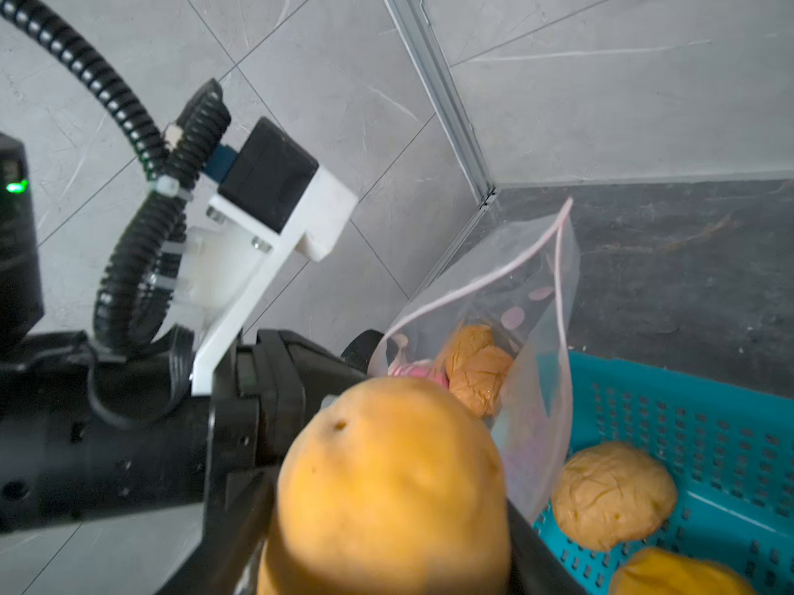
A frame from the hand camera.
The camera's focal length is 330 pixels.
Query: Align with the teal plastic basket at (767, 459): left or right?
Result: Right.
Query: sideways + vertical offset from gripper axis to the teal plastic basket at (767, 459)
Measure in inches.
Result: 9.6 inches to the right / 3.6 inches down.
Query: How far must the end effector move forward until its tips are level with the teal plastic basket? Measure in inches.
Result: About 3.3 inches.
